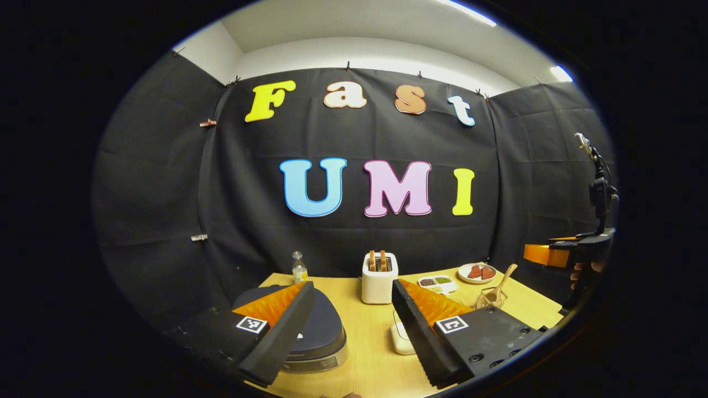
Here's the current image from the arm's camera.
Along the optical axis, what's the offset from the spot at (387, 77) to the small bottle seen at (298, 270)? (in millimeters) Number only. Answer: -137
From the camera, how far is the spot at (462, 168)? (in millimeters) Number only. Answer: 814
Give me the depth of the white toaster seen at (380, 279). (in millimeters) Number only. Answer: 532
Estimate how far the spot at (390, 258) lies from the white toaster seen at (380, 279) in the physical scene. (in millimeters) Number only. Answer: 133
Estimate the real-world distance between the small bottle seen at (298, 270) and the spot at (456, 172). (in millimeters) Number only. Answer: 931
